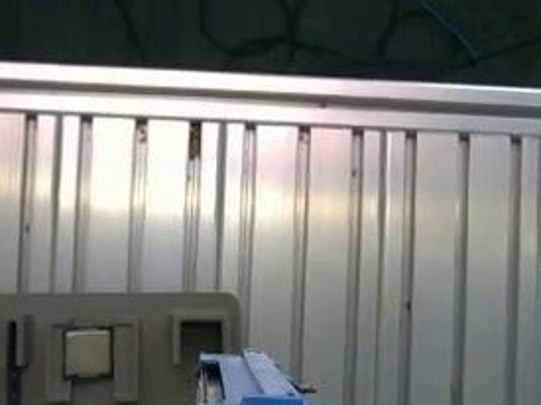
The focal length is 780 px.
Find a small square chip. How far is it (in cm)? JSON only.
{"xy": [91, 350], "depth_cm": 54.7}
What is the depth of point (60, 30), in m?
1.42
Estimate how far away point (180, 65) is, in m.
1.43
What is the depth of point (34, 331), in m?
0.55
